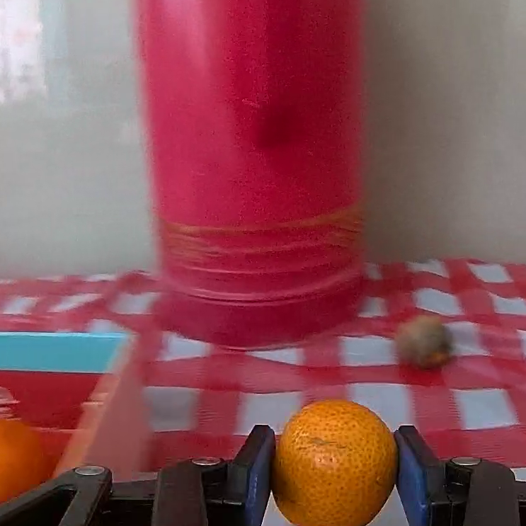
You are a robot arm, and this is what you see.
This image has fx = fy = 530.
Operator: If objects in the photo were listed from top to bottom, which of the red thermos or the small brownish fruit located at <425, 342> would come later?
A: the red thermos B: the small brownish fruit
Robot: B: the small brownish fruit
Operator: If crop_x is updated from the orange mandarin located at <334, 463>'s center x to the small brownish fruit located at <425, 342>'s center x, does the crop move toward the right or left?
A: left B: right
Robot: B: right
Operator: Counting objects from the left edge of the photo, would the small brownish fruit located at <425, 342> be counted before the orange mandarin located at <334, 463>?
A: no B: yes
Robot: A: no
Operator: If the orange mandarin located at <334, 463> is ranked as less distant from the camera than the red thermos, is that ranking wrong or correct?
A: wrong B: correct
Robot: B: correct
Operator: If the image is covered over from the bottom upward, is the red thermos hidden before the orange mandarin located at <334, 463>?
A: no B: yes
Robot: A: no
